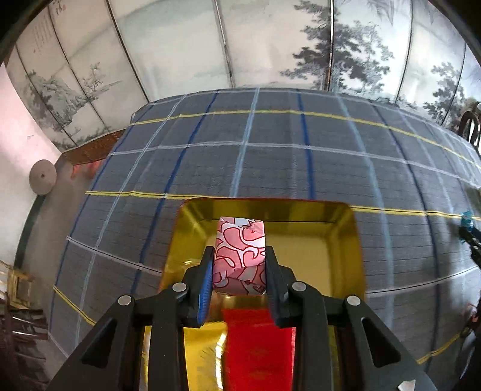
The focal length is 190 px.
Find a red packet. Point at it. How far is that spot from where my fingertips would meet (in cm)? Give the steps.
Where the fingertips would meet: pixel (239, 252), depth ~ 13.1 cm
Red packet: pixel (239, 255), depth ~ 10.5 cm
Ahead = object depth - fingertip depth = 10.5 - 13.1 = -2.6 cm
Right of the fingertips ~ 0.0 cm
Down from the fingertips ~ -0.5 cm
Straight-line distance = sqrt(ahead**2 + right**2 + down**2) = sqrt((-2.6)**2 + 0.0**2 + (-0.5)**2) = 2.6 cm
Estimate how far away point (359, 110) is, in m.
0.324
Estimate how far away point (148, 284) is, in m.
0.190
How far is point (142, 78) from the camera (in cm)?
73.2
